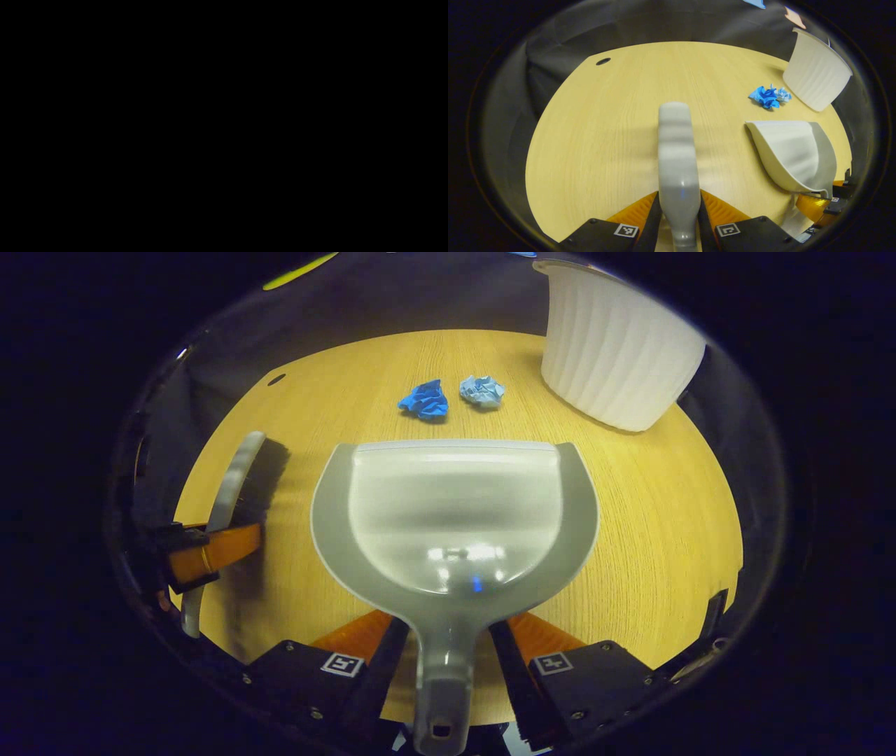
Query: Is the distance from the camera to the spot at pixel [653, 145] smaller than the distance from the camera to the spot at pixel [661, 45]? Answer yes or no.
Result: Yes
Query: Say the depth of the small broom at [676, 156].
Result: 0.120m
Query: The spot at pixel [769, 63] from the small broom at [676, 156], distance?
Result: 0.582m
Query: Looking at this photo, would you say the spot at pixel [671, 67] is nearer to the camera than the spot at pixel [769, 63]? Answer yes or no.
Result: Yes
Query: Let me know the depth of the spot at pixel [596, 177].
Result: 0.151m
